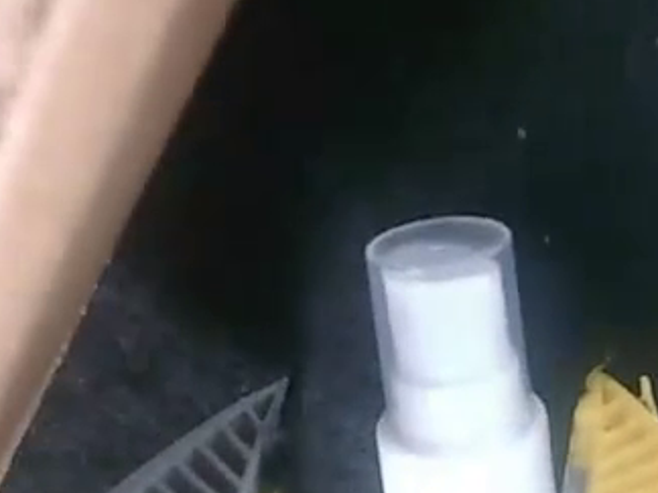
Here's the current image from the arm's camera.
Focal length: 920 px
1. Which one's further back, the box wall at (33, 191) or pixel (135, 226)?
pixel (135, 226)
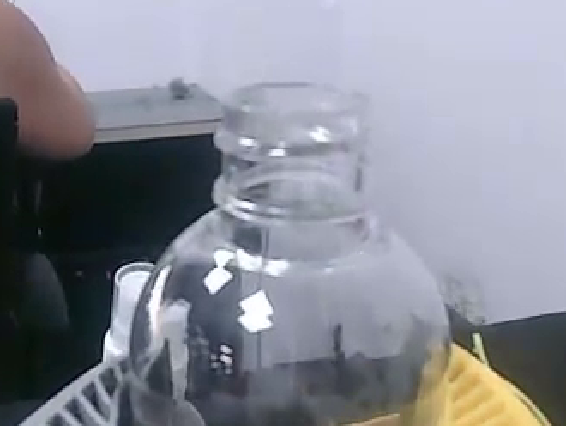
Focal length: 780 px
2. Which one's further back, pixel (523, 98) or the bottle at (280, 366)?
pixel (523, 98)
